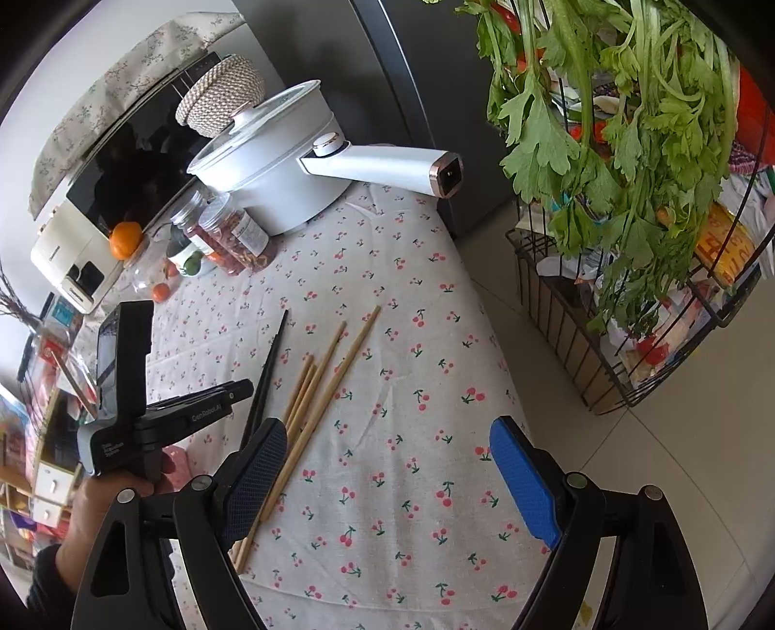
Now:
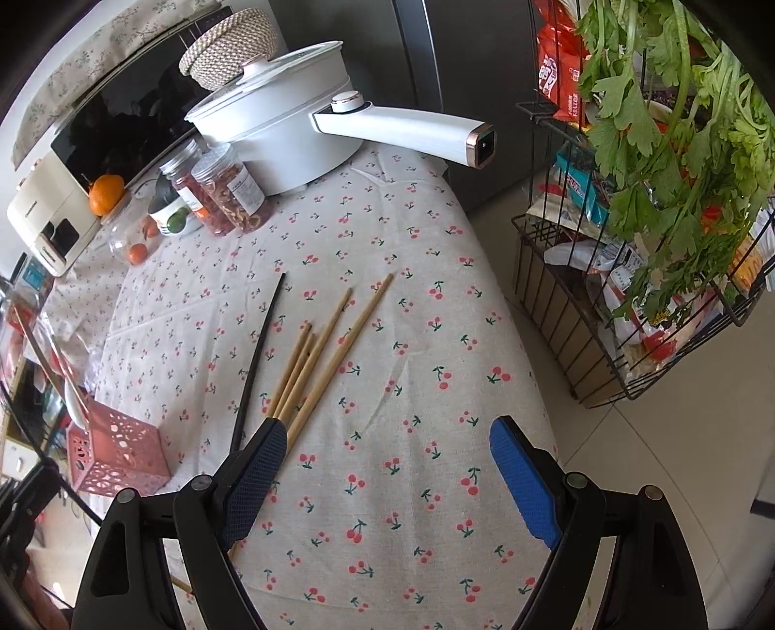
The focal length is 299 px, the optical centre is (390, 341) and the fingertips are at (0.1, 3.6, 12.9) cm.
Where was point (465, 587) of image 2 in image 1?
[441, 591]
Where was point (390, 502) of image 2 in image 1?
[375, 511]
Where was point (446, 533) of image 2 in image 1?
[423, 540]
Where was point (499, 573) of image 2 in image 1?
[473, 579]
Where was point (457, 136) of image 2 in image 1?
[421, 169]
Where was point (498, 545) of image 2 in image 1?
[471, 554]
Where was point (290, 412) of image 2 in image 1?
[295, 434]
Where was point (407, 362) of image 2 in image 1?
[392, 387]
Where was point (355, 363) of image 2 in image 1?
[348, 389]
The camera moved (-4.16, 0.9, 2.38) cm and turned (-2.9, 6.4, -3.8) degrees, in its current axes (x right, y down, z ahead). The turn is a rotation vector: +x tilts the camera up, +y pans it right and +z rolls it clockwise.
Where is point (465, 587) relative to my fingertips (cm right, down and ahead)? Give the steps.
Same point in image 1: (441, 591)
Lens distortion: too large to triangulate
Depth by eye ≈ 13.9 cm
Right of the camera ≈ 4.9 cm
Down from the camera ≈ 15.8 cm
From the fingertips = (right, down, depth) - fingertips = (4.9, 15.8, 13.9) - (0.1, 3.6, 12.9) = (4.8, 12.2, 1.0) cm
Would the fingertips close on that exact spot? no
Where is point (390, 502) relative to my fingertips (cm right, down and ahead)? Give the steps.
Same point in image 1: (375, 511)
Lens distortion: noticeable, but triangulation still works here
Without the rotation = (375, 511) rotated by (2.9, -6.4, 3.8) degrees = (331, 491)
Disparity in x = 331 - 390 = -59 px
Pixels from centre = 331 - 390 = -59 px
Depth = (focal length * move right - pixels from centre * move ahead) / disparity = (299 * (-4.16) - (-59) * 2.38) / (-59) = (-1243.84 - (-140.42)) / (-59) = -1103.42 / (-59) = 18.7 cm
Right of the camera ≈ 0.0 cm
Down from the camera ≈ 11.2 cm
From the fingertips = (right, down, depth) - fingertips = (0.0, 11.2, 18.7) - (0.1, 3.6, 12.9) = (-0.1, 7.6, 5.8) cm
Would the fingertips close on that exact spot? no
